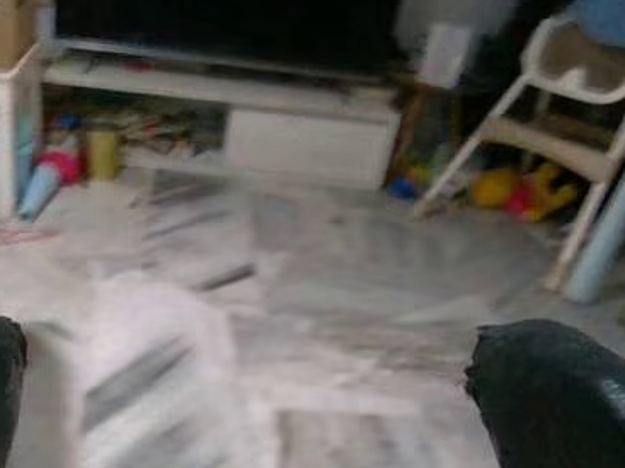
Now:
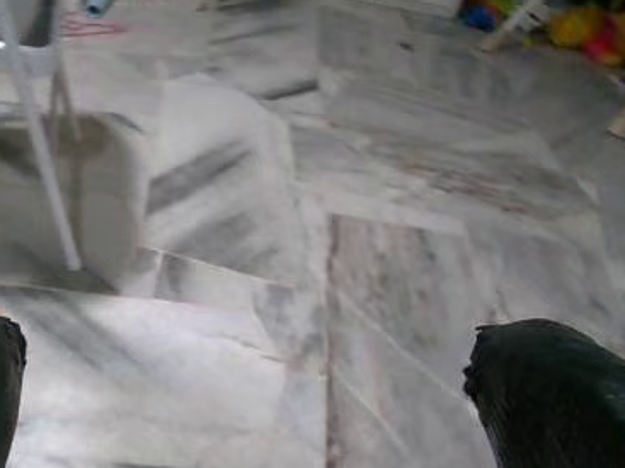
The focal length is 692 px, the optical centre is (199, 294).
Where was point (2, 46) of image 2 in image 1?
out of view
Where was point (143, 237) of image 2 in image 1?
[77, 461]
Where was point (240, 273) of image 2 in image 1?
out of view
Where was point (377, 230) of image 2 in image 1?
[329, 423]
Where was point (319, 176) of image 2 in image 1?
[262, 368]
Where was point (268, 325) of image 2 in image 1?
out of view
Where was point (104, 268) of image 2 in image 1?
out of view
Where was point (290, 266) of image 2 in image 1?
out of view
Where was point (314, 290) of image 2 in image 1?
out of view
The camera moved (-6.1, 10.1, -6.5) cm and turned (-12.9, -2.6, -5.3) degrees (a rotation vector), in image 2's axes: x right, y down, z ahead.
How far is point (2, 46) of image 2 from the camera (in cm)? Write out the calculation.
In image 1: out of view, so can't triangulate
Depth ≈ 86.8 cm
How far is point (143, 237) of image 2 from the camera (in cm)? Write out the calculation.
In image 1: (77, 461)
Lens distortion: small
With the camera's turn undone = (77, 461) rotated by (12.9, 2.6, 5.3) degrees = (105, 292)
Disparity in y = 292 - 237 = 55 px
Pixels from centre = 292 - 294 = -2 px
Depth = (focal length × move down - pixels from centre × move ahead) / disparity = (692 × 10.1 - (-2) × (-6.5)) / 55 = (6989.2 - 13) / 55 = 6976.2 / 55 = 126.8 cm
